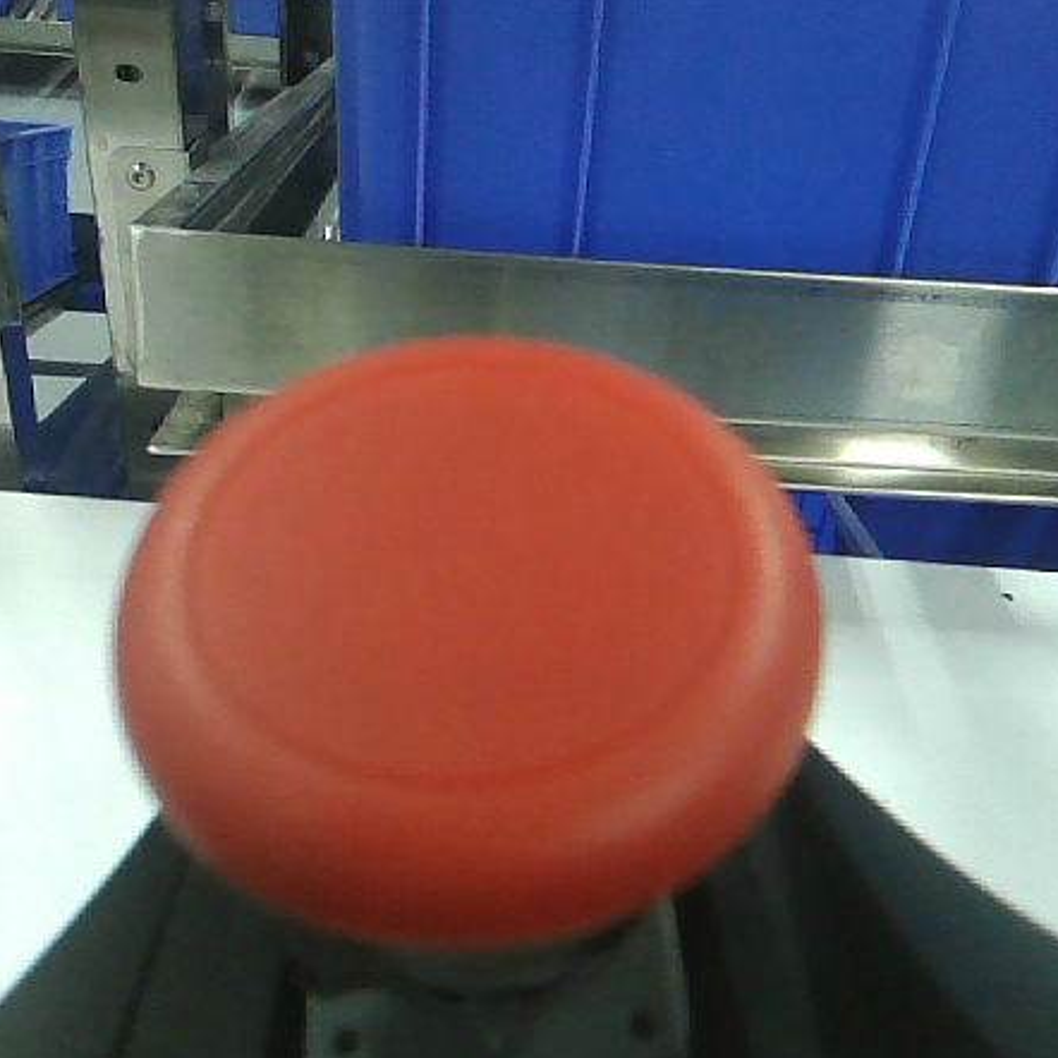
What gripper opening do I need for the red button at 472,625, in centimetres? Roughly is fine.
4 cm
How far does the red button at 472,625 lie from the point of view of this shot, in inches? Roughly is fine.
3 in
